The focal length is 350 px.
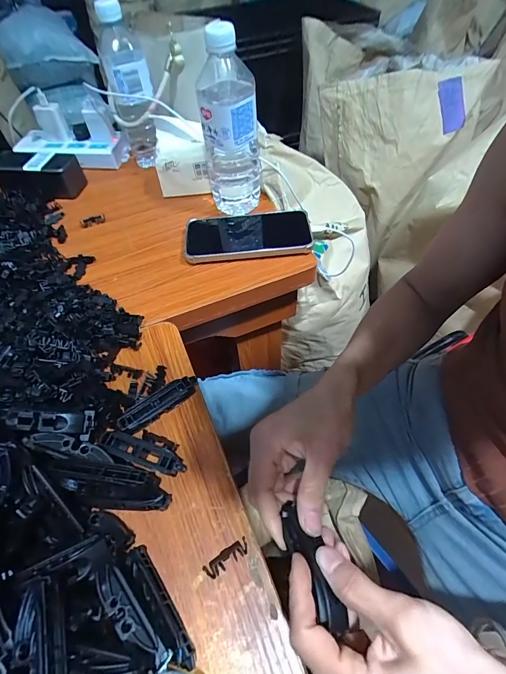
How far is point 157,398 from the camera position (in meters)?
0.34

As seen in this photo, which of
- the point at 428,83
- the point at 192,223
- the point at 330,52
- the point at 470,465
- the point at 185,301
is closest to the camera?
the point at 470,465

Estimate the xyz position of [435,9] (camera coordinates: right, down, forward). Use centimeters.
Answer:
(71.8, -129.0, 138.8)

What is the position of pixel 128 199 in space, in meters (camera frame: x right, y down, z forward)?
(-0.201, -0.221, 0.568)

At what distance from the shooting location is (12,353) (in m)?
0.33

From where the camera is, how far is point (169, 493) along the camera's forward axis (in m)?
0.30

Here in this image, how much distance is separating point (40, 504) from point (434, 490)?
36.7 centimetres

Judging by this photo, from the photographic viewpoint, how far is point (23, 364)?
1.042 feet

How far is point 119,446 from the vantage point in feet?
1.04

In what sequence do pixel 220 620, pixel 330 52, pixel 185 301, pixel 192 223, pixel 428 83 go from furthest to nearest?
pixel 330 52
pixel 428 83
pixel 192 223
pixel 185 301
pixel 220 620

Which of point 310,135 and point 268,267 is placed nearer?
point 268,267

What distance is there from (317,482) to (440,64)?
3.699ft

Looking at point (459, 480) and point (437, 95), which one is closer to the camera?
point (459, 480)

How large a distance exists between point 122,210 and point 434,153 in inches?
29.18

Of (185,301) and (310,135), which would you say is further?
(310,135)

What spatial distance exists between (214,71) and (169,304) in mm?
281

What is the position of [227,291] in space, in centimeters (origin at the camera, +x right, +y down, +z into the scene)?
(-3.1, -5.6, 43.6)

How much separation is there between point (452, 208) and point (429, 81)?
37.7 centimetres

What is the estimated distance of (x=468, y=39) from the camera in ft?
5.72

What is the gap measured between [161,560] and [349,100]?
0.95 meters

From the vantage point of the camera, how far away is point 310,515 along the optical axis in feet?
0.77

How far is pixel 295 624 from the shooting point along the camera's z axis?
0.19m

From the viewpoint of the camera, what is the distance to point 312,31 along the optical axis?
1.01 m
